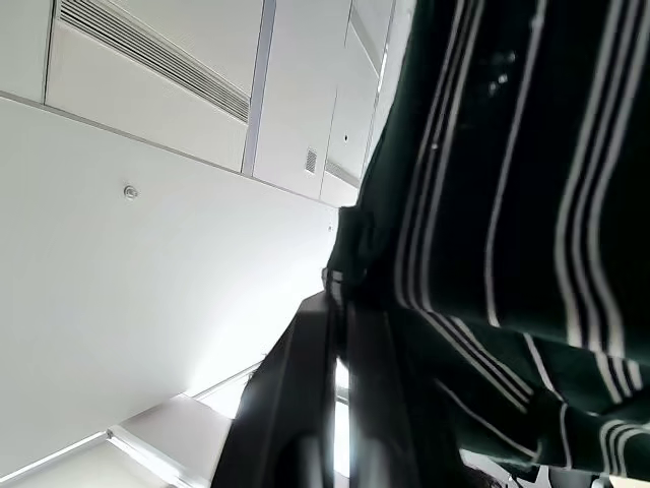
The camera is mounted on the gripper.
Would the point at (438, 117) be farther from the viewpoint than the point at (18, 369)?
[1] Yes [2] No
[2]

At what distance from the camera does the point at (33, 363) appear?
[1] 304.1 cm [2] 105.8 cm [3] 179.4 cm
[2]

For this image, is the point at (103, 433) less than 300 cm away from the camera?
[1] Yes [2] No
[1]

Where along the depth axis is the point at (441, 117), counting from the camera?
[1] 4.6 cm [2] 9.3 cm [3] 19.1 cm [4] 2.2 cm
[2]

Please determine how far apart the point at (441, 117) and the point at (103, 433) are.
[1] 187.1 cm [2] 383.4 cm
[1]

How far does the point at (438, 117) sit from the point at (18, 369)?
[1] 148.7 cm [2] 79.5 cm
[1]

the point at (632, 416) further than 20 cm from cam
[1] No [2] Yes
[1]

